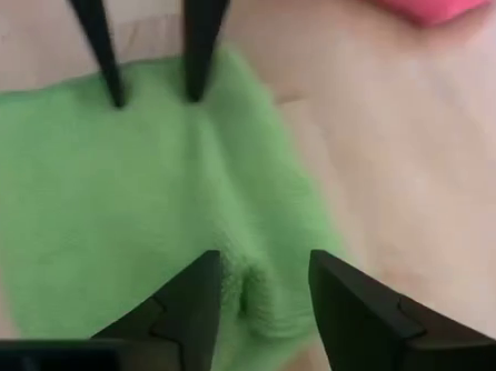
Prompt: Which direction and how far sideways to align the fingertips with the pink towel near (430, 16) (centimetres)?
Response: right 10.7 centimetres

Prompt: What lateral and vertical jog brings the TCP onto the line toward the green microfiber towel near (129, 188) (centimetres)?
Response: left 5.7 centimetres, up 0.7 centimetres

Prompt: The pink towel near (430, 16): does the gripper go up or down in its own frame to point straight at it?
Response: up

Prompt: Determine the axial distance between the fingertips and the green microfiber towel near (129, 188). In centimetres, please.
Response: 5.1 centimetres

